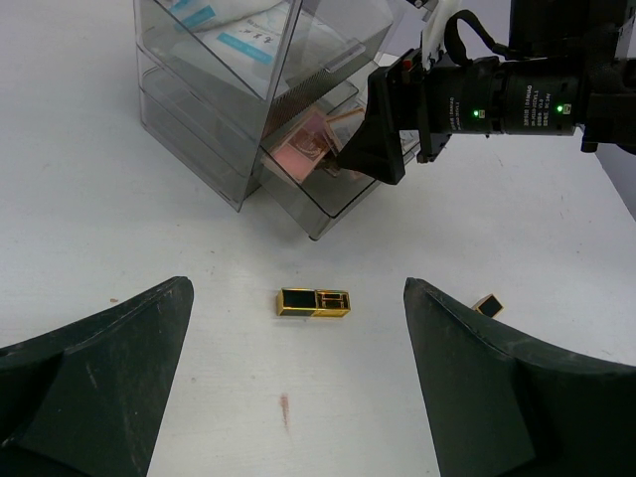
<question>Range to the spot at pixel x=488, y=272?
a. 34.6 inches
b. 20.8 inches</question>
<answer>b</answer>
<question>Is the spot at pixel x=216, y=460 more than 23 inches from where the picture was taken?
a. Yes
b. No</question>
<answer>b</answer>
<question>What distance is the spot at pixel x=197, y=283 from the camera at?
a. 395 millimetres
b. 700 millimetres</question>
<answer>a</answer>
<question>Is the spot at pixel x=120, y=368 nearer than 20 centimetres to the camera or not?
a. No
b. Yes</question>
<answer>b</answer>
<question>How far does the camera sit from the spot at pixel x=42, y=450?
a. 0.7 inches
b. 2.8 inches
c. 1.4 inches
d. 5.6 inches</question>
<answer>b</answer>
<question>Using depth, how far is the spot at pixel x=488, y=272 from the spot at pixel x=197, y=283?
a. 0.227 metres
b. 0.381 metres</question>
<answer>b</answer>
